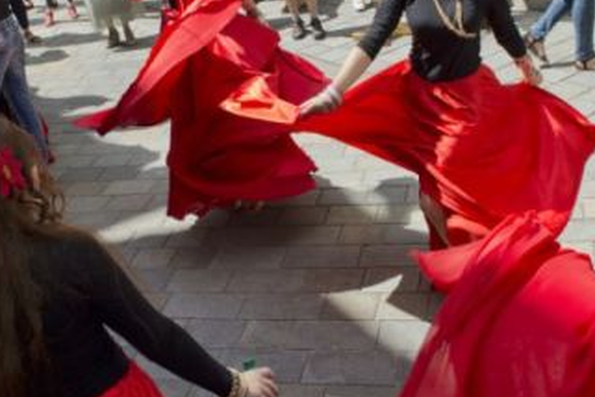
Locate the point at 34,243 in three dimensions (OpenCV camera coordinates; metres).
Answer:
(-0.61, 0.11, 1.91)

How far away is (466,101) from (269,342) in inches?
55.7

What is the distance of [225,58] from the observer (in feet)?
14.6

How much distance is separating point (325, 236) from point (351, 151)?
1153mm

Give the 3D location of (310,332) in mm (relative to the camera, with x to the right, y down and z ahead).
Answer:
(58, 629, 3894)

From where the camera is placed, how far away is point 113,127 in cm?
464

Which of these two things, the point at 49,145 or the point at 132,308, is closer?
the point at 132,308

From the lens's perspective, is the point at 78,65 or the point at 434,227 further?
the point at 78,65

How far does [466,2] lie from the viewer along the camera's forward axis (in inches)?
143

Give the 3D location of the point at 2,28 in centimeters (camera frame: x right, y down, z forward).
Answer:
(-202, -116, 562)

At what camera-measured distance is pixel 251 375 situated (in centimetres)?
231

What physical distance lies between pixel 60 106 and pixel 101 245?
6.12 m

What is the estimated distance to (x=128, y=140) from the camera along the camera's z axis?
6.72 m

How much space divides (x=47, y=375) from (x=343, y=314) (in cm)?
212

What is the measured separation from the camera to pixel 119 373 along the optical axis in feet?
7.43

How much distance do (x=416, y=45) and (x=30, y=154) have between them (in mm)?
2305

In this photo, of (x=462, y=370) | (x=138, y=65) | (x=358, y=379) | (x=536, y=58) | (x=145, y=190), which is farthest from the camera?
(x=138, y=65)

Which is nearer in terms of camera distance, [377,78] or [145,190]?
[377,78]

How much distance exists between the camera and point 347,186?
5223mm

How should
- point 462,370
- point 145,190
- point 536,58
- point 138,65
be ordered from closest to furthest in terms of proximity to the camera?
point 462,370, point 145,190, point 536,58, point 138,65

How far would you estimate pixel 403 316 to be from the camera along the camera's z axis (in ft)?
12.8

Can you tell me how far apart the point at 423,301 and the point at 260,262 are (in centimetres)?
101

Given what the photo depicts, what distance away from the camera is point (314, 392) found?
3486 millimetres
